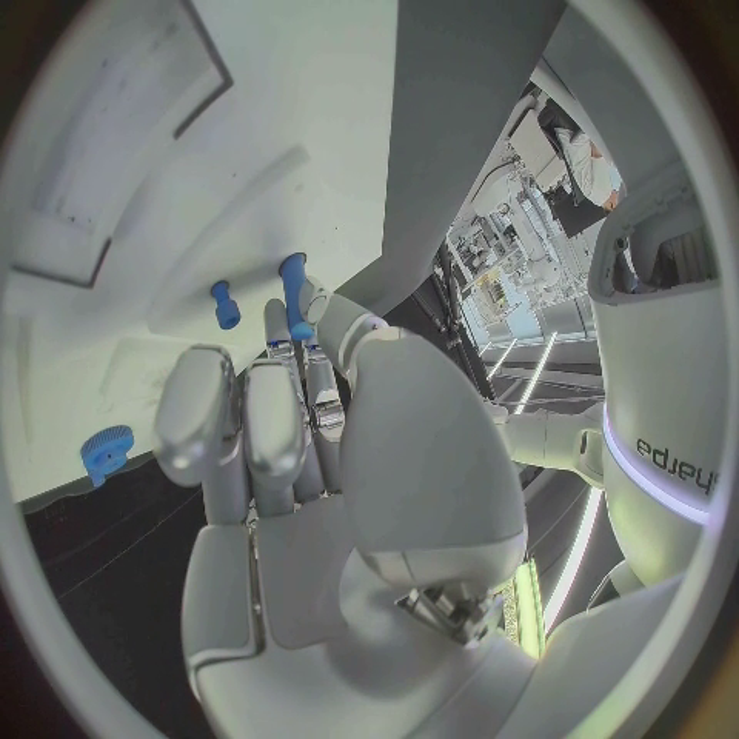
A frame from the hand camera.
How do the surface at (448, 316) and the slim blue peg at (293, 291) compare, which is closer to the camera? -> slim blue peg at (293, 291)
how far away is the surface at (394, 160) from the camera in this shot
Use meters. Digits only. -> 0.113
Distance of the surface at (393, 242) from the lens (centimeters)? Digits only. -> 23.3
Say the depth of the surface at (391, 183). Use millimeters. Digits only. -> 135
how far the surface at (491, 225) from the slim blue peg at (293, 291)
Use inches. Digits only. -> 153.5
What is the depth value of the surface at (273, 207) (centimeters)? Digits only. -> 8.9
